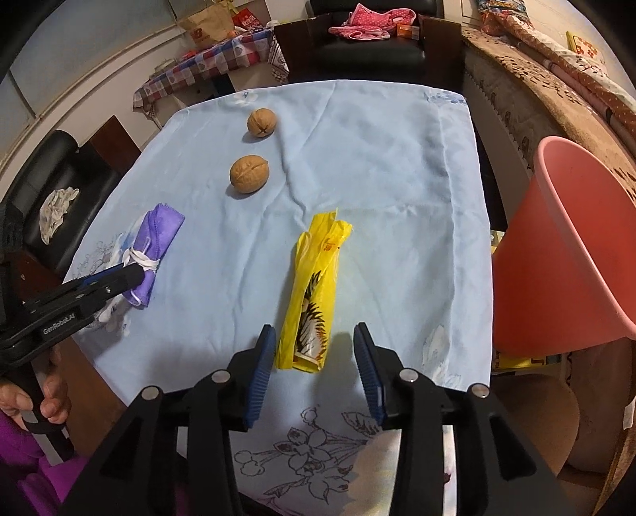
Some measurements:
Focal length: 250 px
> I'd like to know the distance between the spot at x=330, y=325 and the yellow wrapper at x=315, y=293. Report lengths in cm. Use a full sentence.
The segment joining the spot at x=330, y=325 and the yellow wrapper at x=315, y=293 has a length of 2.0 centimeters.
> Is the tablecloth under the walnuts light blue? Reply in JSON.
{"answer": "yes"}
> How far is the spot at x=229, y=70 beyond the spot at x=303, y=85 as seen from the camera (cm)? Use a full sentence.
The additional distance from the camera to the spot at x=229, y=70, beyond the spot at x=303, y=85, is 73.9 centimeters.
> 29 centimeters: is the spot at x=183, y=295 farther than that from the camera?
no
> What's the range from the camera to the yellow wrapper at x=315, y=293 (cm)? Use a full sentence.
The camera's distance to the yellow wrapper at x=315, y=293 comes out to 13.1 centimeters.
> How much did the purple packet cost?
I can't tell its price from the photo.
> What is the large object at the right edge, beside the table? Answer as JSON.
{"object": "pink plastic bucket"}
